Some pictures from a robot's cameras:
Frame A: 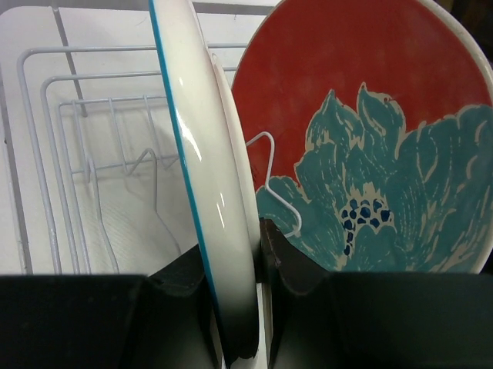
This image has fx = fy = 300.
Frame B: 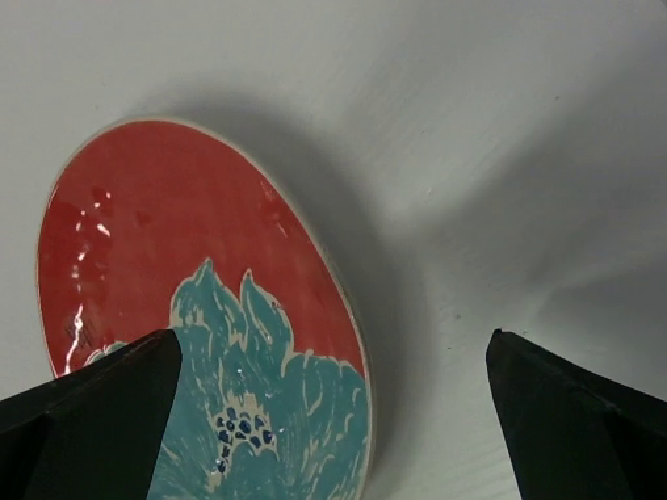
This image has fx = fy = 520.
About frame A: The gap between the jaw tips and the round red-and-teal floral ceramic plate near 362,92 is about 0.103 m.
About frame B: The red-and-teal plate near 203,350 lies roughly 0.112 m from the fingertips.
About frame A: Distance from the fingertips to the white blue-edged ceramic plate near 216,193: 0.073 m.
